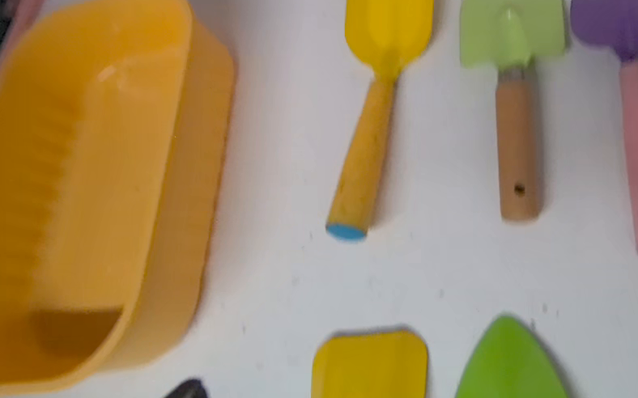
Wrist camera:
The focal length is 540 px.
Is the spot at (406, 92) located more distant from the camera compared to the spot at (46, 35)?
No.
Depth of the spot at (364, 45) from the viewer?
Approx. 37.8 cm.
How far apart are the spot at (300, 212) and the spot at (39, 113) in real space, point to point?
Approx. 21.3 cm.
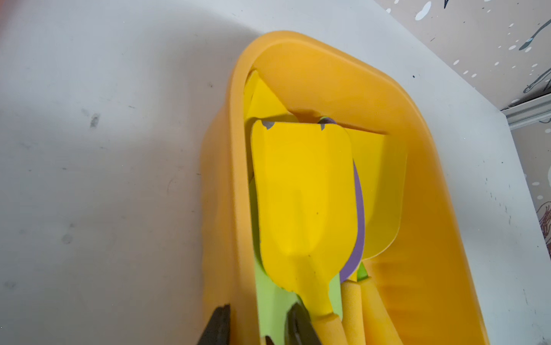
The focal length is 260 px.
Is the spot at (109, 272) located more distant from the camera compared to the spot at (505, 243)?
No.
Depth of the spot at (495, 172) from the viewer?
Approx. 48.8 cm.
How far apart are the spot at (505, 243) and the spot at (380, 101) in real space, point to point?
Approx. 40.4 cm.
